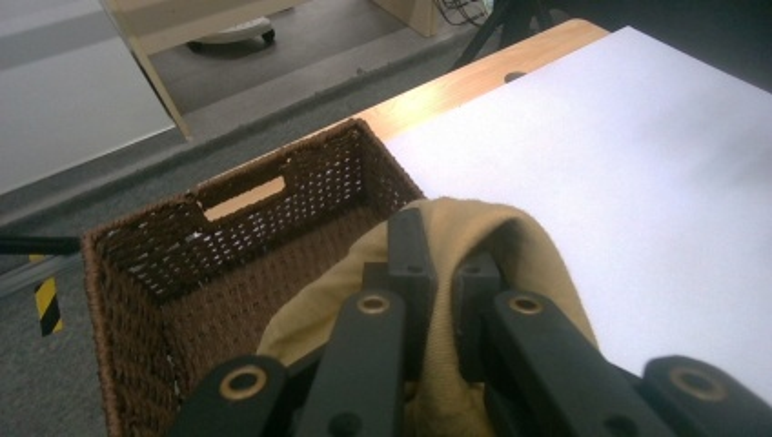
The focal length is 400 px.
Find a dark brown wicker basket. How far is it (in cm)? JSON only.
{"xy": [192, 277], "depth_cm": 40.9}
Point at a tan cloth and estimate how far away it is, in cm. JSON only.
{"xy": [465, 223], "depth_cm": 9.5}
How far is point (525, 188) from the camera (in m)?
0.490
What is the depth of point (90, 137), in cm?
125.5
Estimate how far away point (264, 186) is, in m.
0.408
